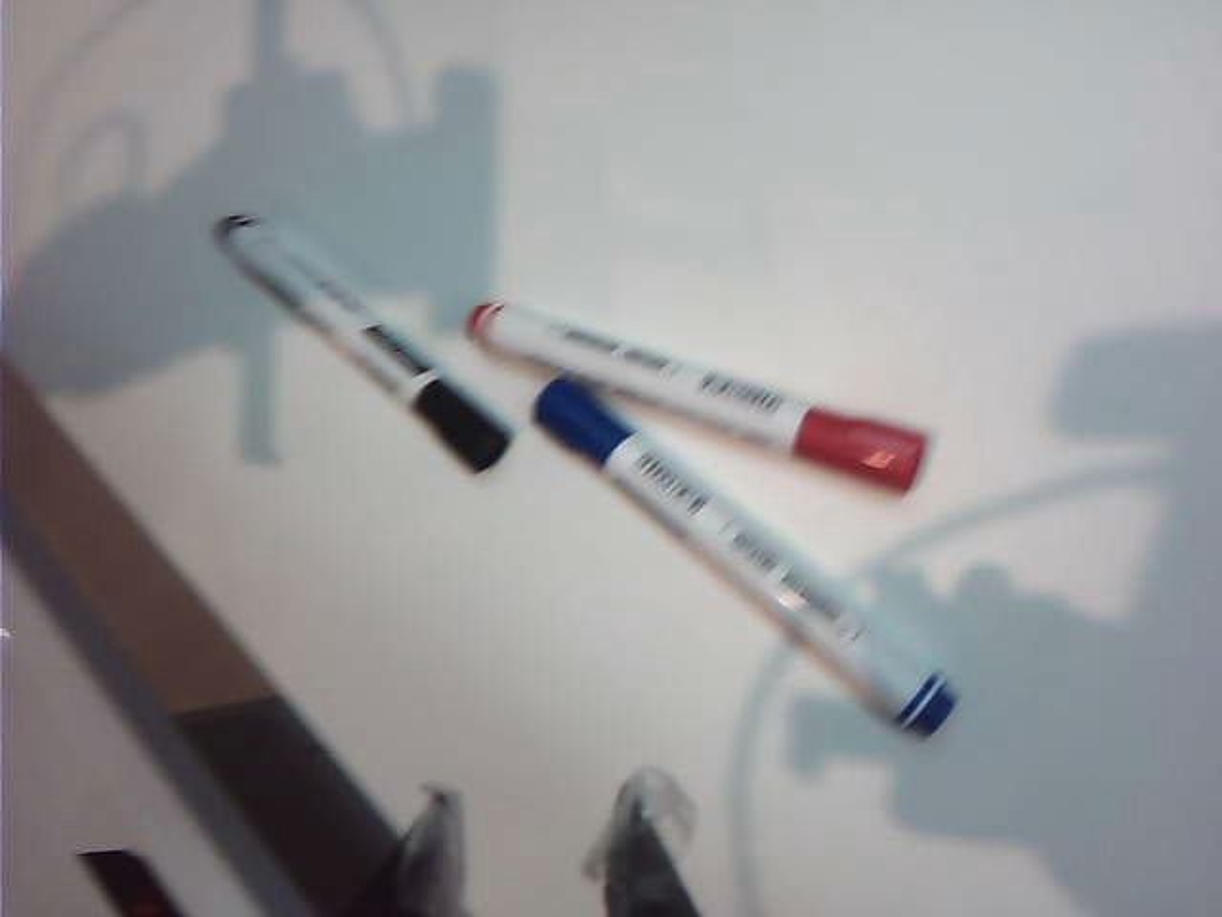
Q: Determine the physical width of the red-capped marker near (875, 449). (in millimeters)
A: 14 mm
Q: How long is the red-capped marker near (875, 449)?
A) 144 mm
B) 828 mm
C) 258 mm
D) 462 mm
A: A)
Q: Tell me how far it is between the blue-capped marker near (902, 686) and the red-capped marker near (875, 449).
A) 155 mm
B) 38 mm
C) 97 mm
D) 60 mm
A: D)
Q: Give the depth of the blue-capped marker near (902, 686) relative to the camera.
A) 103 mm
B) 220 mm
A: B)
